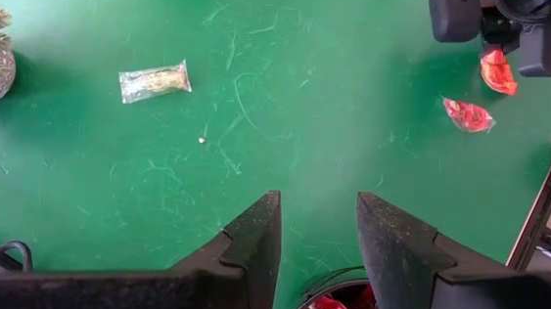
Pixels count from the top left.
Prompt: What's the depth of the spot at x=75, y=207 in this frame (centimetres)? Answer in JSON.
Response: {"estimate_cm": 34.9}

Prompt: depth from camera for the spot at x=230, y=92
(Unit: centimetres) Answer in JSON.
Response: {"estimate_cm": 37.1}

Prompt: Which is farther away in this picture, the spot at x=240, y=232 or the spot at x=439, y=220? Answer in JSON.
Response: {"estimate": "spot at x=439, y=220"}

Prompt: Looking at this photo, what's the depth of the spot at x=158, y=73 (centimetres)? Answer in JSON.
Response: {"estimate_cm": 36.8}

